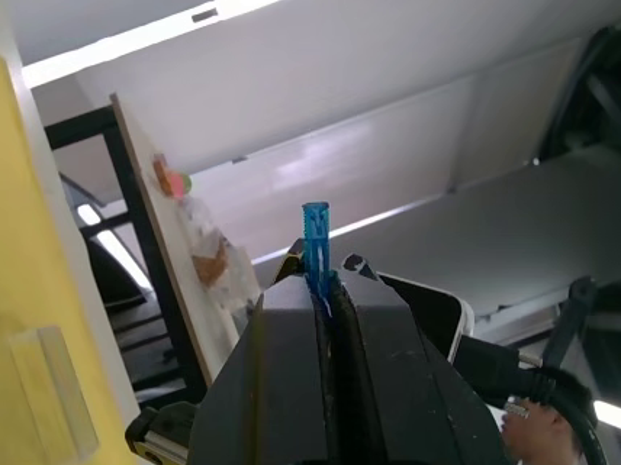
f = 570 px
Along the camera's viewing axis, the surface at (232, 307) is 1505 millimetres out.
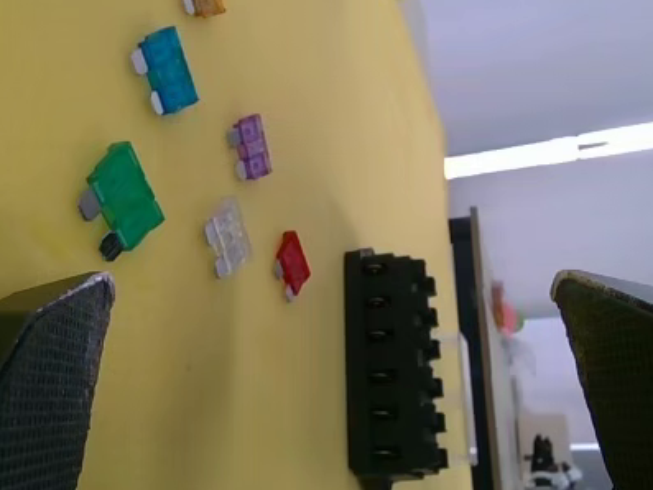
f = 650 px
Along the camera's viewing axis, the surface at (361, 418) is 261 millimetres out.
